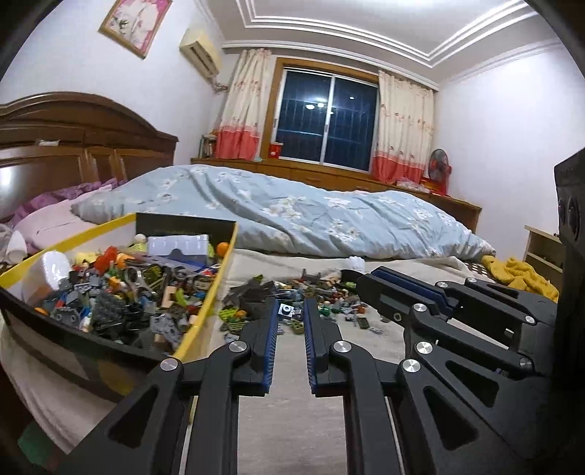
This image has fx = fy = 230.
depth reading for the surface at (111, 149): 914 millimeters.
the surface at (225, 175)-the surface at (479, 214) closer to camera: The surface at (225, 175).
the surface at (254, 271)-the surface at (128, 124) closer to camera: The surface at (254, 271).
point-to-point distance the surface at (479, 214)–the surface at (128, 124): 3062 millimeters.
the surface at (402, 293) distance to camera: 108 millimeters.
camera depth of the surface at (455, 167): 2036 millimeters.
